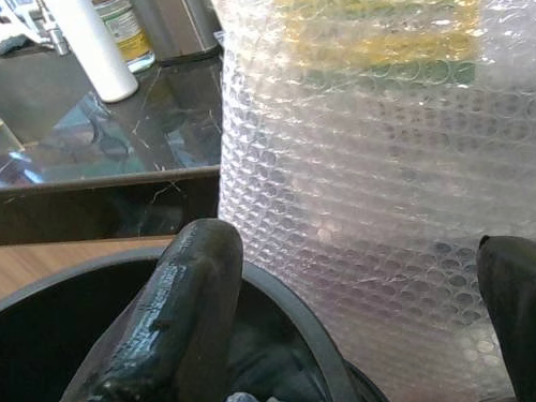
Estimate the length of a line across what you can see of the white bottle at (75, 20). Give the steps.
True span ≈ 4.9 cm
Endpoints: (61, 29), (95, 9)
Span in pixels = sqrt((95 - 61)^2 + (29 - 9)^2) = 39 px
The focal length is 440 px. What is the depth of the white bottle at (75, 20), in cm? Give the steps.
Depth = focal length * true span / span in pixels = 440 * 4.9 / 39 = 55.3 cm
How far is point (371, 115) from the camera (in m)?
0.172
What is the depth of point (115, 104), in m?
0.616
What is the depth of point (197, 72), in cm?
63.2
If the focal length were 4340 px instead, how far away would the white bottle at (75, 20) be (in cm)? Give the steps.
Depth = focal length * true span / span in pixels = 4340 * 4.9 / 39 = 545.3 cm
